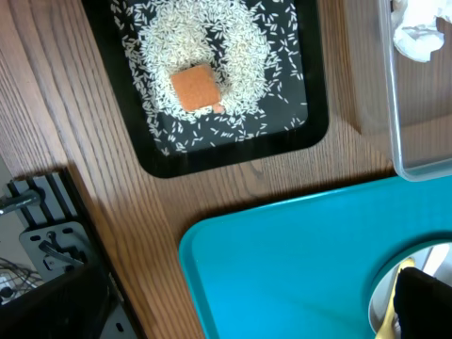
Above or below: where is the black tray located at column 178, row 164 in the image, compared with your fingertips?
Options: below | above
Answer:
above
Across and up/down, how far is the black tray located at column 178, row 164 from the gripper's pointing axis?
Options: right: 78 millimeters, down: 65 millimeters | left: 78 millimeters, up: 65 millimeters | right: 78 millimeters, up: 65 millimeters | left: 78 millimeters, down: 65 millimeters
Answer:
left: 78 millimeters, down: 65 millimeters
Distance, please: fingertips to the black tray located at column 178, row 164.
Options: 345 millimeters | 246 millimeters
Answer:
246 millimeters
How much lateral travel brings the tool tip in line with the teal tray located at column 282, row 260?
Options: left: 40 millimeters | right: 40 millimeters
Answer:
right: 40 millimeters
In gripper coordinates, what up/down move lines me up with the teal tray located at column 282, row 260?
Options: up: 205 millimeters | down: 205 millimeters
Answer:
down: 205 millimeters
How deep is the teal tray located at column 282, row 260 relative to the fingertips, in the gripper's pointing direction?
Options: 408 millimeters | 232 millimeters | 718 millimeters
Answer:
232 millimeters
